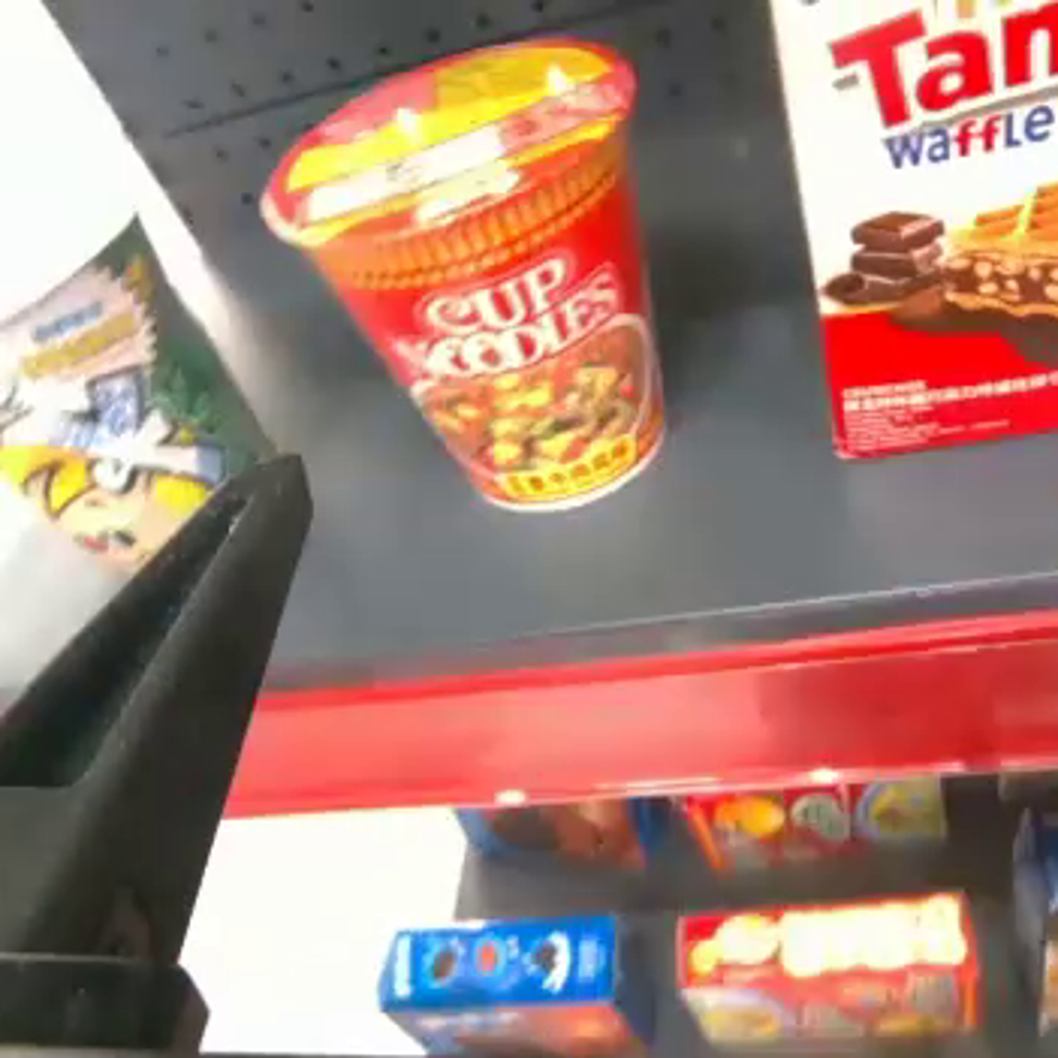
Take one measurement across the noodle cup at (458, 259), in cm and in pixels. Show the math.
Real span ~ 12.0 cm
Opposite edges: (442, 60), (477, 490)
Span in pixels = sqrt((477 - 442)**2 + (490 - 60)**2) = 431 px
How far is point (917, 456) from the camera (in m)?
0.271
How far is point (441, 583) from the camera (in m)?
0.287
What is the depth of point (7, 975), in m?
0.062
